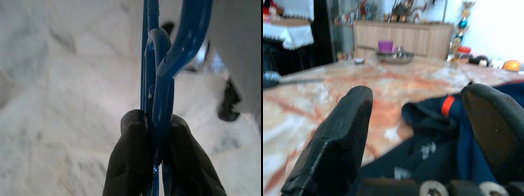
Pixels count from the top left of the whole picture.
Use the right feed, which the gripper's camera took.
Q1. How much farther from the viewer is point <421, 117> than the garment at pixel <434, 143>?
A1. The depth of point <421, 117> exceeds that of the garment at pixel <434, 143> by 2.1 inches.

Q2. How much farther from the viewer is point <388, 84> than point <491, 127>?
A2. The depth of point <388, 84> exceeds that of point <491, 127> by 16.0 inches.

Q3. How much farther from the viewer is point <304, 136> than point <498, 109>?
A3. The depth of point <304, 136> exceeds that of point <498, 109> by 7.1 inches.

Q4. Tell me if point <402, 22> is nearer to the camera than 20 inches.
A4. nope

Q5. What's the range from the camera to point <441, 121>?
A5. The depth at point <441, 121> is 10.3 inches.

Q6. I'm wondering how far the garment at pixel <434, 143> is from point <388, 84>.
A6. Between point <388, 84> and the garment at pixel <434, 143>, the distance is 10.9 inches.

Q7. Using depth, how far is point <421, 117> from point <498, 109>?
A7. The vector from point <421, 117> to point <498, 109> has a length of 8.7 inches.

